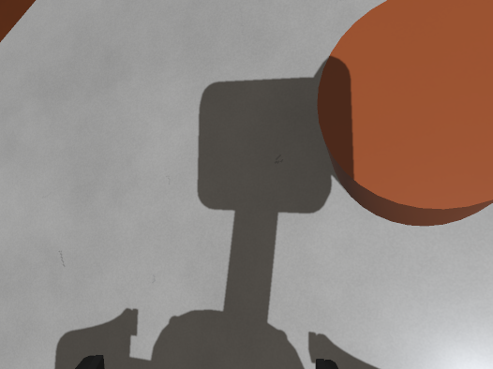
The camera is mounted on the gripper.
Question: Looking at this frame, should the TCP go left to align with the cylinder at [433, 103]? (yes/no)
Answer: No

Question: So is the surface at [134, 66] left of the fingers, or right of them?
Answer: Left

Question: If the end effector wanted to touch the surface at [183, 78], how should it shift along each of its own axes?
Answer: Left by 15 mm, then up by 83 mm, then forward by 72 mm

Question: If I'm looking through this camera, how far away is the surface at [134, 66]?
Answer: 176 mm

